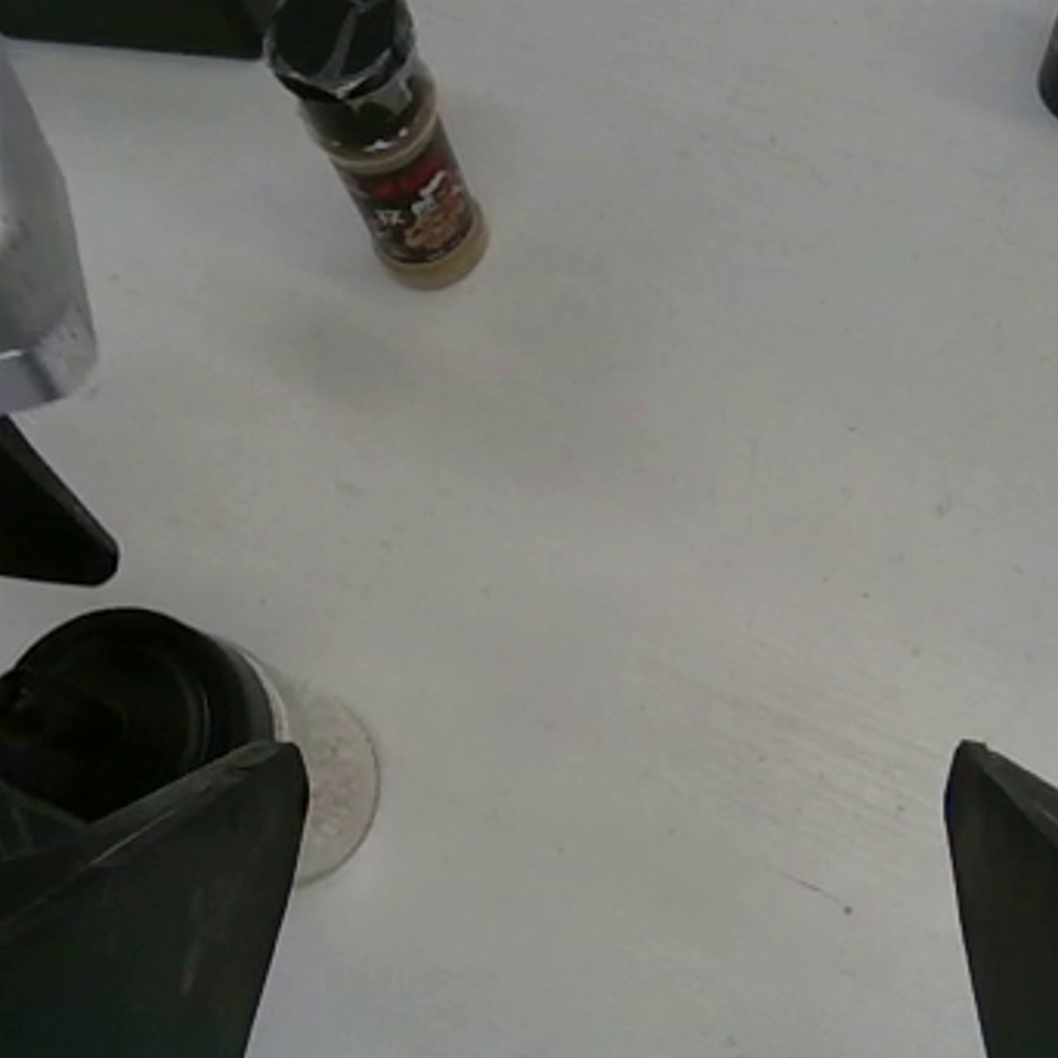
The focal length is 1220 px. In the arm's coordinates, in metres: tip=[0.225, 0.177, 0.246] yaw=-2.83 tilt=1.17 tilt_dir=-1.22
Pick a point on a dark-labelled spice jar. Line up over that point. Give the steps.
Dark-labelled spice jar: at (388, 134)
Where the gripper would land: (717, 905)
Error right in the image ≈ -0.090 m
Error up in the image ≈ 0.212 m
Image right, in the arm's axes = (cos(yaw), sin(yaw)) = (cos(-2.83), sin(-2.83)) = (-0.952, -0.307)
Image up, in the arm's axes = (-sin(yaw), cos(yaw)) = (0.307, -0.952)
Move = error right * image right + error up * image up = -0.090 * (-0.952, -0.307) + 0.212 * (0.307, -0.952) = (0.151, -0.174) m
New position = tip + move = (0.225, 0.177) + (0.151, -0.174) = (0.376, 0.003) m
Length of the move = sqrt(0.151^2 + (-0.174)^2) = 0.230 m
Lined up already (within 0.02 m)? 0.230 >= 0.02, so no
